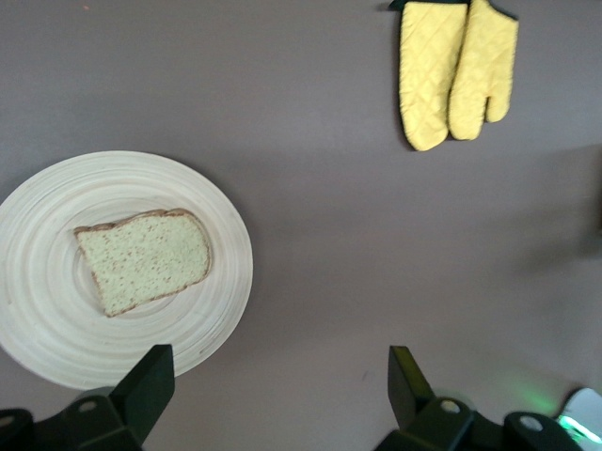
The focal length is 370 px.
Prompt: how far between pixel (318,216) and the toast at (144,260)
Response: 0.259 m

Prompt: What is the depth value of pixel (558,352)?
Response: 0.909 m

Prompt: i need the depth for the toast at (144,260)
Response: 0.453 m

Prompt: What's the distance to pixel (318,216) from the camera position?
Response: 0.574 m

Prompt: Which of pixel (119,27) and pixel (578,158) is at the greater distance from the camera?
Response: pixel (578,158)

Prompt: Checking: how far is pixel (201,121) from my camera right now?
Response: 0.481 m

